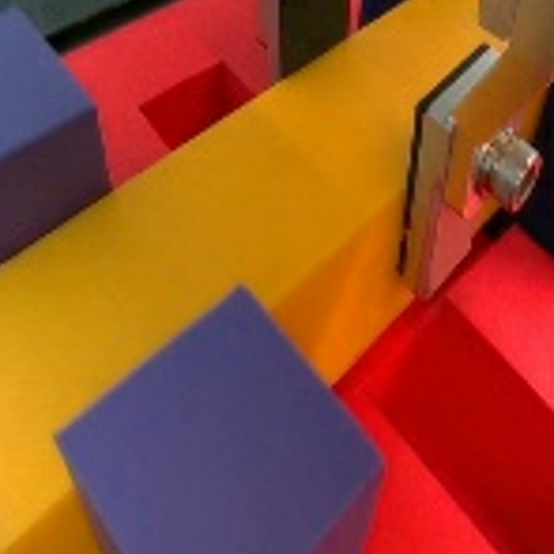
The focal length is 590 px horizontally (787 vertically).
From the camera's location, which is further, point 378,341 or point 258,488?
point 378,341

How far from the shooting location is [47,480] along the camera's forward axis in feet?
0.283

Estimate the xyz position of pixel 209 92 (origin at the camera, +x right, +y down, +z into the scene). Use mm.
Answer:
(-24, -49, 215)

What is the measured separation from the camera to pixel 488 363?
15.5 centimetres

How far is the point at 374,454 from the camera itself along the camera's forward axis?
0.074 metres

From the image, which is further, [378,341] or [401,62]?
[378,341]

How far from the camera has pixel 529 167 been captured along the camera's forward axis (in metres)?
0.103

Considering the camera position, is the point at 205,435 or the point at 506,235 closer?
the point at 205,435

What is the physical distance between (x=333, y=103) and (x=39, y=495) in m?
0.085

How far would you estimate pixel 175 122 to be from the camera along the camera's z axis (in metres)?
0.211

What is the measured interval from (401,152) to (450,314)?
5.1 cm

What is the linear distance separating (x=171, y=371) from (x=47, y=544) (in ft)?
0.092

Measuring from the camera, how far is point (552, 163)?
15.8 cm

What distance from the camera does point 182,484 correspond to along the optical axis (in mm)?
72

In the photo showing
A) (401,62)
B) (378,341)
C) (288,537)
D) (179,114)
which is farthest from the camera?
(179,114)

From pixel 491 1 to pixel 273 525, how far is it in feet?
0.250

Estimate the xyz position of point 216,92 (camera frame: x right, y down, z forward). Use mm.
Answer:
(-21, -50, 218)

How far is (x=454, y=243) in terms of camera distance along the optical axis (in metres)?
0.126

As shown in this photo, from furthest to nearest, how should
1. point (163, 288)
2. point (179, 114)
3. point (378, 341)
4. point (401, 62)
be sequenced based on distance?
1. point (179, 114)
2. point (378, 341)
3. point (401, 62)
4. point (163, 288)

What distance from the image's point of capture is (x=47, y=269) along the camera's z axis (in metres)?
0.109

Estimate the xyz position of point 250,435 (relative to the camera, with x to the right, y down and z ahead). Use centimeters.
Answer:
(-0.3, 1.5, 7.6)

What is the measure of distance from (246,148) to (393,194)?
0.103 feet

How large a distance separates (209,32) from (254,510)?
175 mm
